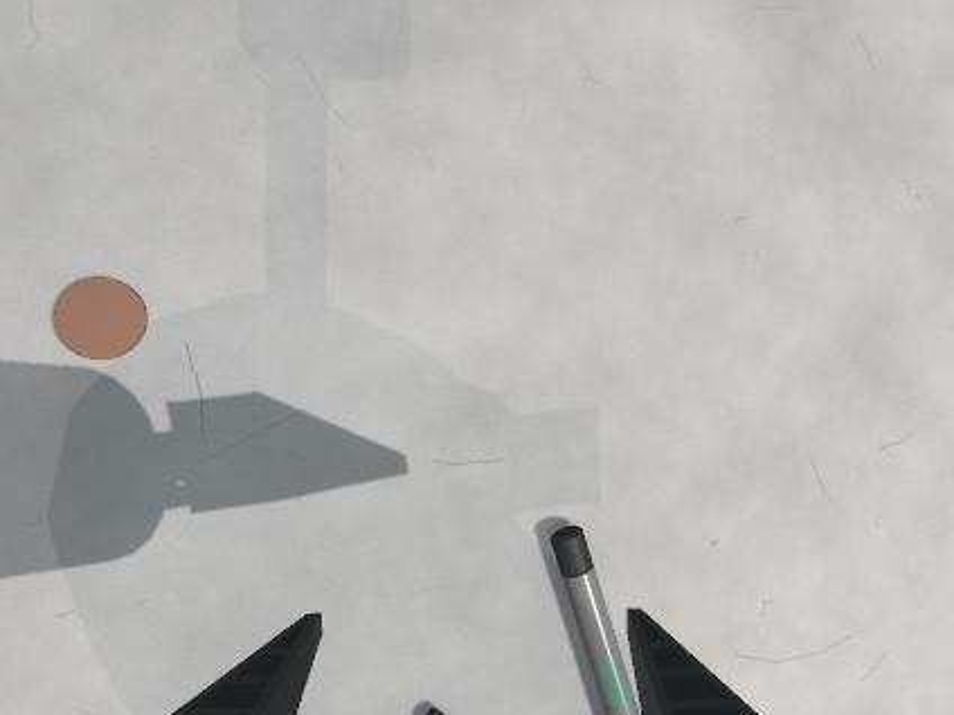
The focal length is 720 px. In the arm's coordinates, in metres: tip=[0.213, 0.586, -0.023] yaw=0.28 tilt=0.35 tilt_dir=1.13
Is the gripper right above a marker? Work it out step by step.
Marker: pixel (599, 639)
Where the gripper would land: (438, 544)
Error right in the picture ≈ 0.050 m
Error up in the picture ≈ -0.031 m
Picture right, in the arm's axes = (cos(yaw), sin(yaw)) = (cos(0.28), sin(0.28)) = (0.961, 0.276)
Picture up, in the arm's axes = (-sin(yaw), cos(yaw)) = (-0.276, 0.961)
Move = error right × picture right + error up × picture up = 0.050 × (0.961, 0.276) + (-0.031) × (-0.276, 0.961) = (0.057, -0.016) m
Target = tip + move = (0.213, 0.586) + (0.057, -0.016) = (0.270, 0.570) m
Distance to move = √(0.057² + (-0.016)²) = 0.059 m
Lined up (within 0.02 m)? 0.059 ≥ 0.02, so no
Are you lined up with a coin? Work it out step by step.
Coin: pixel (100, 318)
Where the gripper would land: (438, 544)
Error right in the picture ≈ -0.096 m
Error up in the picture ≈ 0.071 m
Picture right, in the arm's axes = (cos(yaw), sin(yaw)) = (cos(0.28), sin(0.28)) = (0.961, 0.276)
Picture up, in the arm's axes = (-sin(yaw), cos(yaw)) = (-0.276, 0.961)
Move = error right × picture right + error up × picture up = -0.096 × (0.961, 0.276) + 0.071 × (-0.276, 0.961) = (-0.112, 0.042) m
Target = tip + move = (0.213, 0.586) + (-0.112, 0.042) = (0.101, 0.628) m
Distance to move = √((-0.112)² + 0.042²) = 0.120 m
Lined up (within 0.02 m)? 0.120 ≥ 0.02, so no
